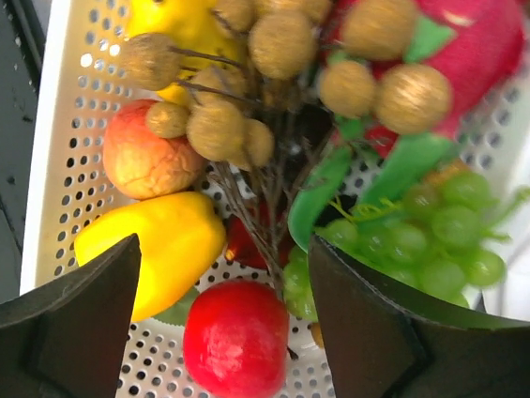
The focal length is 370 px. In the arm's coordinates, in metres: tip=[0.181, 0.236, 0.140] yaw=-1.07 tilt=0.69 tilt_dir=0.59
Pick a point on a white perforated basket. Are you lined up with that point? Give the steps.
White perforated basket: at (84, 87)
Spot straight below the gripper: (232, 215)
Error right in the picture ~ -0.082 m
Error up in the picture ~ 0.071 m
Picture right, in the arm's axes = (cos(yaw), sin(yaw)) = (cos(-1.07), sin(-1.07)) = (0.480, -0.877)
Picture up, in the arm's axes = (-sin(yaw), cos(yaw)) = (0.877, 0.480)
Move = error right * picture right + error up * picture up = -0.082 * (0.480, -0.877) + 0.071 * (0.877, 0.480) = (0.023, 0.106) m
Target = tip + move = (0.181, 0.236) + (0.023, 0.106) = (0.204, 0.342) m
Distance to move = sqrt(0.023**2 + 0.106**2) = 0.108 m
Lined up (within 0.02 m)? 0.108 >= 0.02, so no
